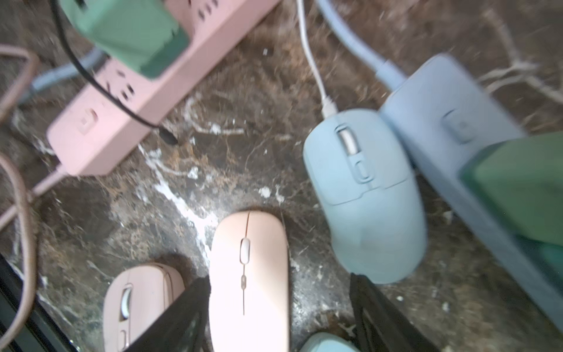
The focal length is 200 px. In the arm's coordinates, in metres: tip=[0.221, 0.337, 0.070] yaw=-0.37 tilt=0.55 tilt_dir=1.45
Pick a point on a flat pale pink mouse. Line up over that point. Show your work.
Flat pale pink mouse: at (249, 267)
Going straight down, the gripper lands at: (290, 257)
Offset right in the image ≈ -0.027 m
Offset up in the image ≈ -0.006 m
Image right, in the arm's axes = (cos(yaw), sin(yaw)) = (cos(-0.37), sin(-0.37)) = (0.932, -0.362)
Image up, in the arm's axes = (-sin(yaw), cos(yaw)) = (0.362, 0.932)
Move = offset right × image right + offset up × image up = -0.027 × (0.932, -0.362) + (-0.006) × (0.362, 0.932) = (-0.027, 0.004) m
New position = tip + move = (0.221, 0.337) + (-0.027, 0.004) = (0.194, 0.341) m
Length of the move = √((-0.027)² + 0.004²) = 0.027 m
Lined up before moving (within 0.02 m)? 0.027 ≥ 0.02, so no
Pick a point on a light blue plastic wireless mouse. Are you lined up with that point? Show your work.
Light blue plastic wireless mouse: at (365, 198)
Going straight down, the gripper lands at: (290, 257)
Offset right in the image ≈ 0.045 m
Offset up in the image ≈ 0.039 m
Image right, in the arm's axes = (cos(yaw), sin(yaw)) = (cos(-0.37), sin(-0.37)) = (0.932, -0.362)
Image up, in the arm's axes = (-sin(yaw), cos(yaw)) = (0.362, 0.932)
Move = offset right × image right + offset up × image up = 0.045 × (0.932, -0.362) + 0.039 × (0.362, 0.932) = (0.056, 0.020) m
New position = tip + move = (0.221, 0.337) + (0.056, 0.020) = (0.277, 0.357) m
Length of the move = √(0.056² + 0.020²) = 0.059 m
Lined up (within 0.02 m)? 0.059 ≥ 0.02, so no
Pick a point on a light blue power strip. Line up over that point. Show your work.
Light blue power strip: at (450, 122)
Going straight down, the gripper lands at: (290, 257)
Offset right in the image ≈ 0.094 m
Offset up in the image ≈ 0.079 m
Image right, in the arm's axes = (cos(yaw), sin(yaw)) = (cos(-0.37), sin(-0.37)) = (0.932, -0.362)
Image up, in the arm's axes = (-sin(yaw), cos(yaw)) = (0.362, 0.932)
Move = offset right × image right + offset up × image up = 0.094 × (0.932, -0.362) + 0.079 × (0.362, 0.932) = (0.116, 0.040) m
New position = tip + move = (0.221, 0.337) + (0.116, 0.040) = (0.337, 0.377) m
Length of the move = √(0.116² + 0.040²) = 0.123 m
Lined up before moving (within 0.02 m)? 0.123 ≥ 0.02, so no
